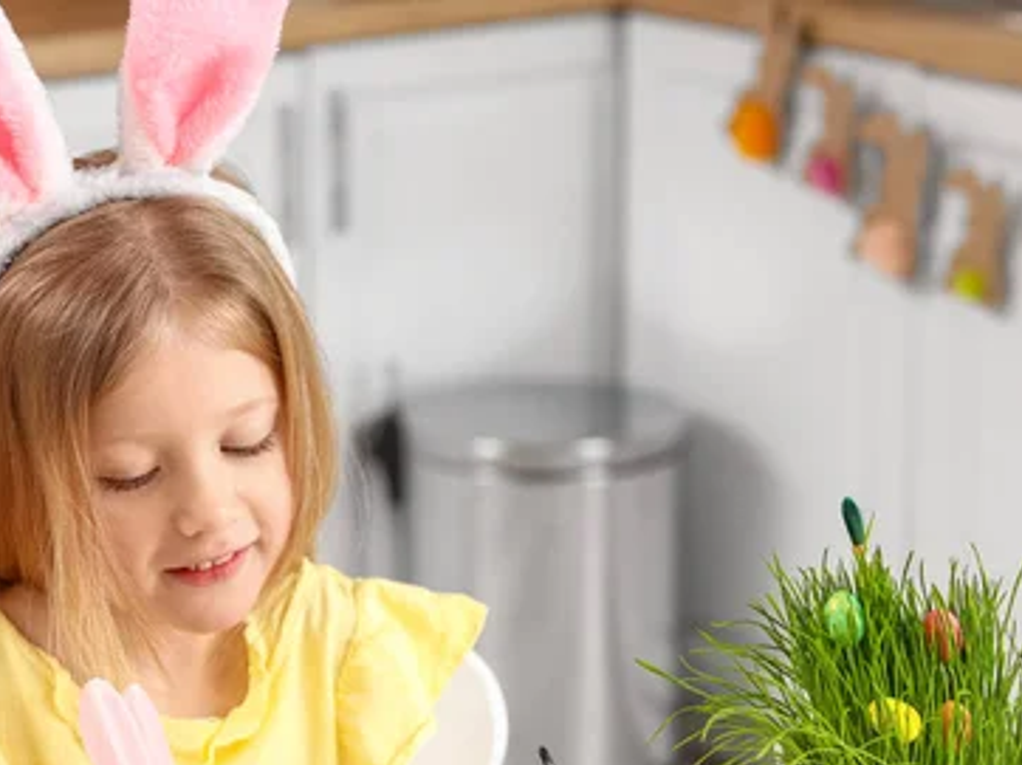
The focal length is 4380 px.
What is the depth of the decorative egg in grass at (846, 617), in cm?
190.3
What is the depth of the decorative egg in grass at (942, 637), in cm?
191.0
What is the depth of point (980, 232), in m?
3.488
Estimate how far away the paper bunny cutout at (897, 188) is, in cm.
358.2
